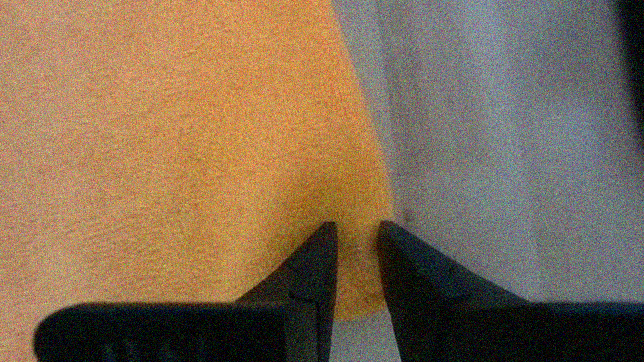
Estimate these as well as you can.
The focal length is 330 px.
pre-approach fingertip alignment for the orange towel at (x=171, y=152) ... Left by 6.4 cm; up by 2.7 cm.
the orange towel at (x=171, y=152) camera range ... 11.3 cm.
